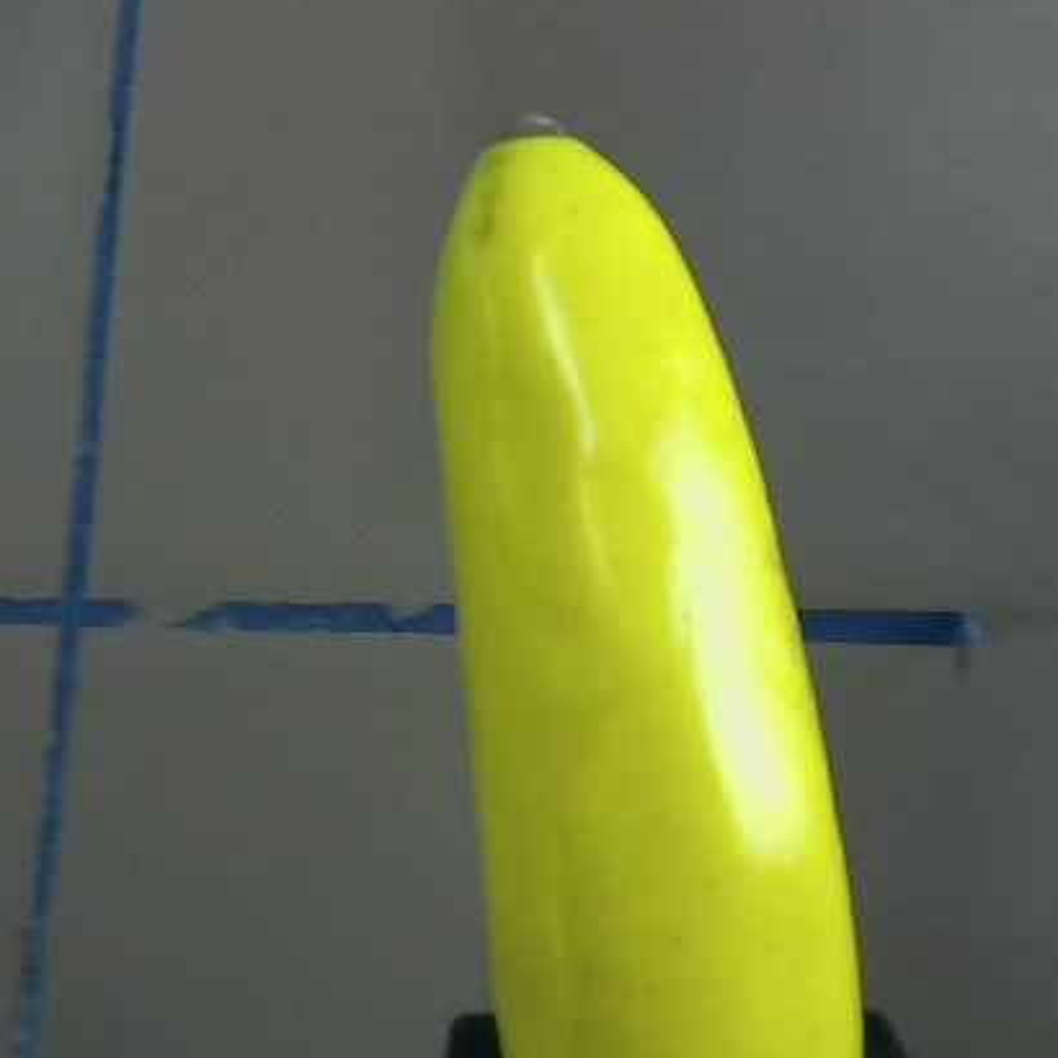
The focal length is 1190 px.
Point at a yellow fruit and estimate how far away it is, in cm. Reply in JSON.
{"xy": [664, 855], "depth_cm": 11.8}
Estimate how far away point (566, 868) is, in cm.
12.1
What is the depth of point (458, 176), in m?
0.43
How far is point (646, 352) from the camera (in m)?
0.14
